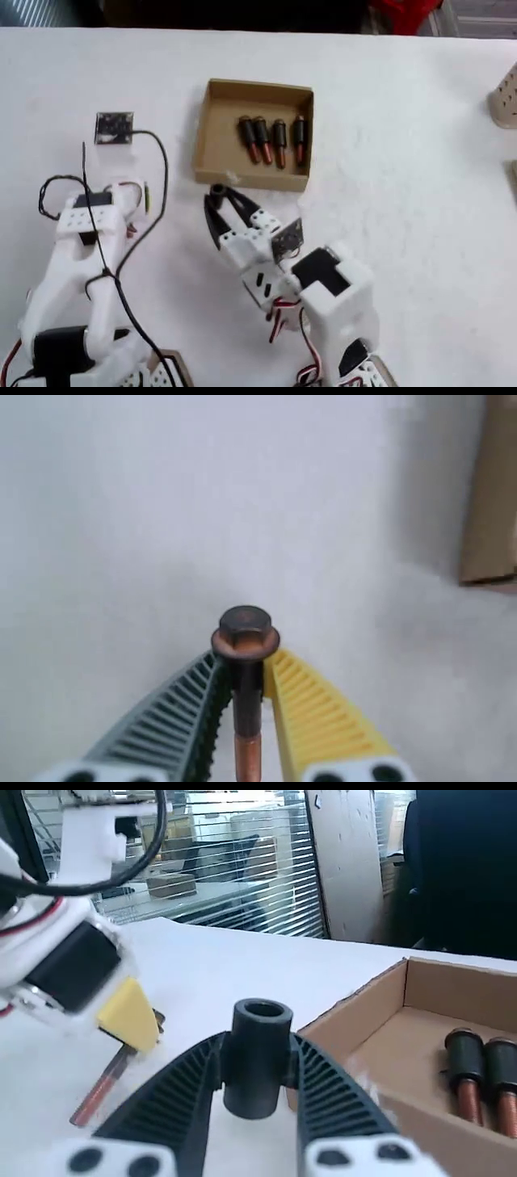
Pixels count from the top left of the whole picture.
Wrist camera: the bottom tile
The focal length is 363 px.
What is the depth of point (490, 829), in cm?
53.2
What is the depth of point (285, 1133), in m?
0.191
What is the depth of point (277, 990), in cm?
35.4
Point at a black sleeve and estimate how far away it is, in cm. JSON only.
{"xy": [260, 1067], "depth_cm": 11.3}
